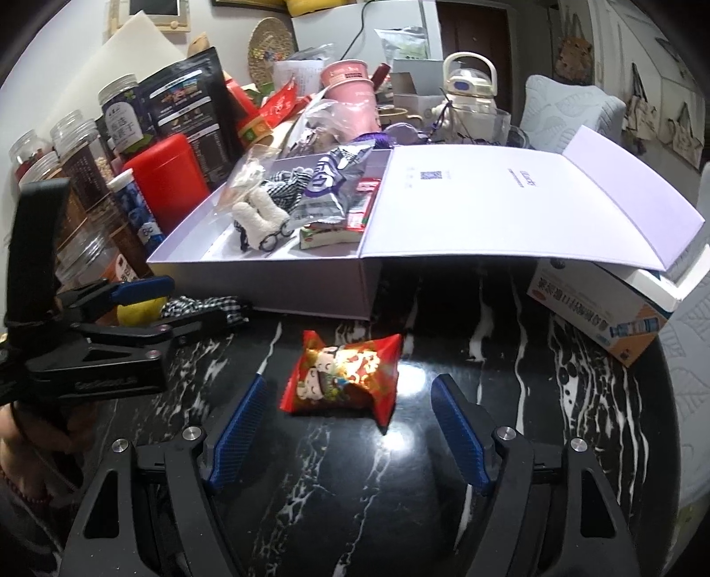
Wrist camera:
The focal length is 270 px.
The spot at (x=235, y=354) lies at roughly 7.8 in from the camera.
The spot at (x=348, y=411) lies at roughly 6.2 in from the camera.
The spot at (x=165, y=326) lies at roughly 4.7 in from the camera.
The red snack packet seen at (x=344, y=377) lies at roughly 5.6 in from the camera.
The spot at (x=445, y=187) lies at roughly 7.6 in from the camera.
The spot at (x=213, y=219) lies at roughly 12.1 in from the camera.
